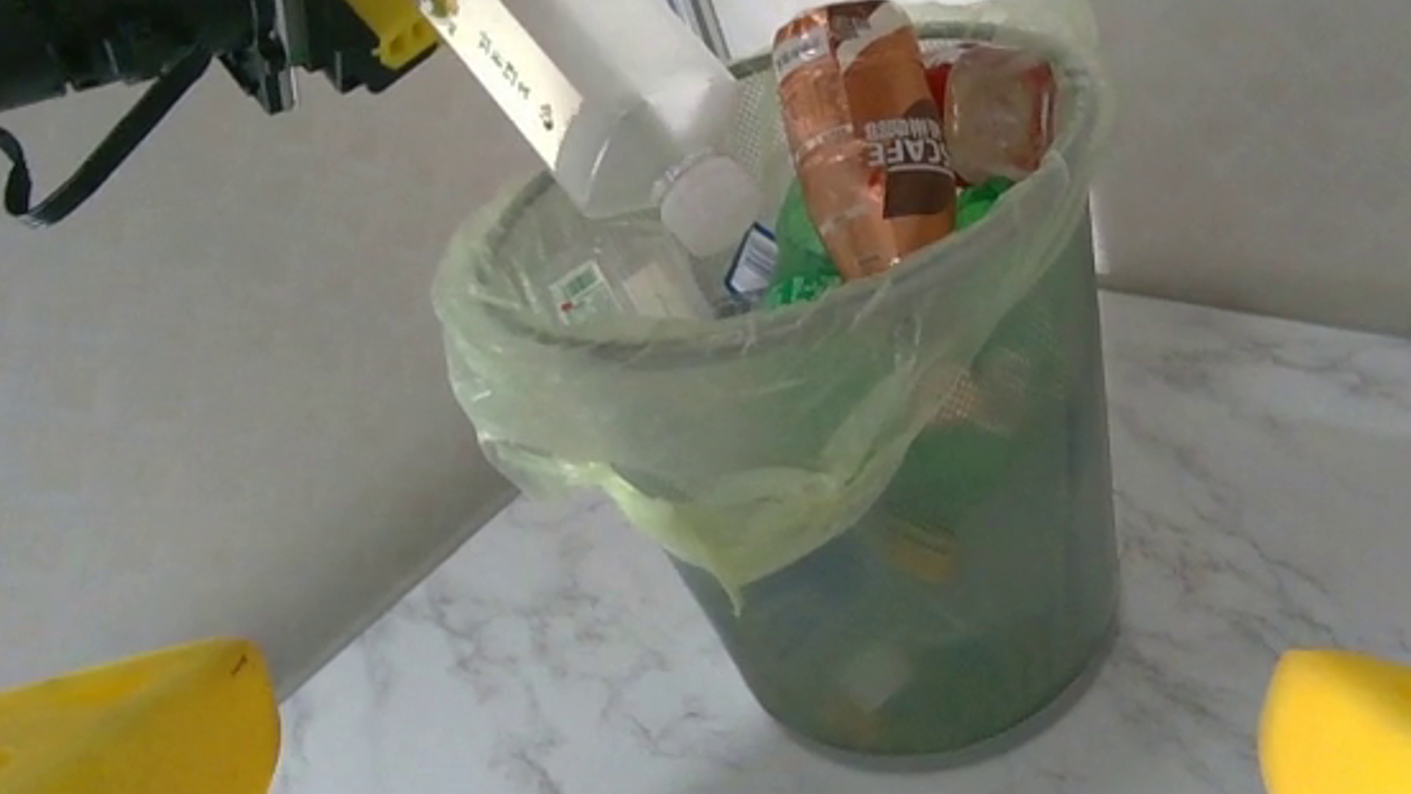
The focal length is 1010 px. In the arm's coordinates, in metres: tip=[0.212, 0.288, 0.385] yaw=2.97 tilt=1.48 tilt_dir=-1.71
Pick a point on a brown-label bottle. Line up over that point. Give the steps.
Brown-label bottle: pixel (866, 146)
Going straight down, the gripper lands: below the picture
Gap right in the picture ≈ 0.014 m
Gap up in the picture ≈ 0.283 m
Picture right, in the arm's axes = (cos(yaw), sin(yaw)) = (cos(2.97), sin(2.97)) = (-0.985, 0.171)
Picture up, in the arm's axes = (-sin(yaw), cos(yaw)) = (-0.171, -0.985)
Move = gap right × picture right + gap up × picture up = 0.014 × (-0.985, 0.171) + 0.283 × (-0.171, -0.985) = (-0.062, -0.276) m
Goal = tip + move = (0.212, 0.288) + (-0.062, -0.276) = (0.150, 0.012) m
Distance to move = √((-0.062)² + (-0.276)²) = 0.283 m
Already lined up (within 0.02 m)? 0.283 ≥ 0.02, so no
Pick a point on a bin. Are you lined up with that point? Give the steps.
Bin: pixel (968, 534)
Going straight down, the gripper lands: below the picture
Gap right in the picture ≈ 0.012 m
Gap up in the picture ≈ 0.234 m
Picture right, in the arm's axes = (cos(yaw), sin(yaw)) = (cos(2.97), sin(2.97)) = (-0.985, 0.171)
Picture up, in the arm's axes = (-sin(yaw), cos(yaw)) = (-0.171, -0.985)
Move = gap right × picture right + gap up × picture up = 0.012 × (-0.985, 0.171) + 0.234 × (-0.171, -0.985) = (-0.052, -0.228) m
Goal = tip + move = (0.212, 0.288) + (-0.052, -0.228) = (0.160, 0.060) m
Distance to move = √((-0.052)² + (-0.228)²) = 0.234 m
Lined up (within 0.02 m)? 0.234 ≥ 0.02, so no
